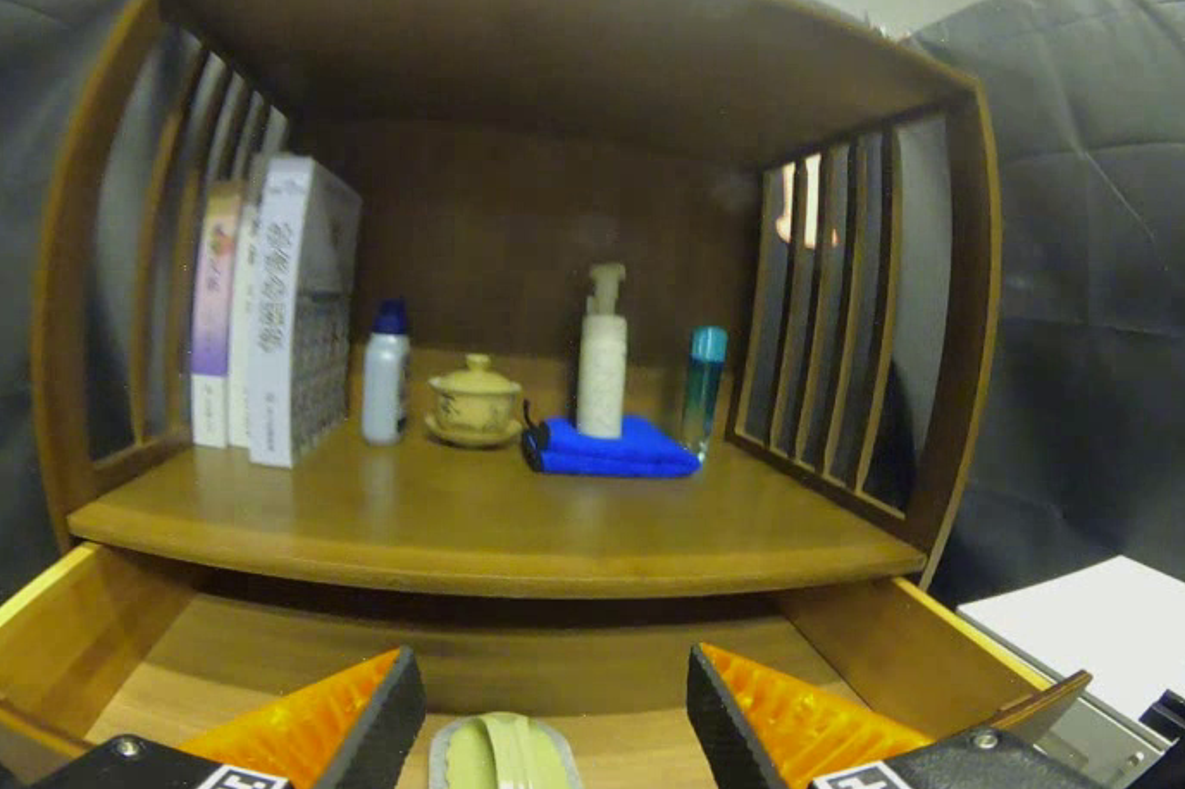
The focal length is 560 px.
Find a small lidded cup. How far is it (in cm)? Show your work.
Position in the image: (476, 402)
Endpoints: (430, 399), (520, 403)
Size in the image = sqrt((520 - 430)**2 + (403 - 399)**2) = 90 px
True size ~ 7.6 cm
Distance from the camera = focal length * true size / size in the image = 560 * 7.6 / 90 = 47.3 cm
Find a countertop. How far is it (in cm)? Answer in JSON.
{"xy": [469, 533], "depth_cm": 30.8}
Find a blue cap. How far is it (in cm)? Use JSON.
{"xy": [391, 319], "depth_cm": 44.0}
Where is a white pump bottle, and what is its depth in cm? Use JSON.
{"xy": [603, 352], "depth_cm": 51.0}
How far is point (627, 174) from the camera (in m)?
0.553
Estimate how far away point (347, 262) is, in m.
0.468
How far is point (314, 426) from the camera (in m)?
0.427
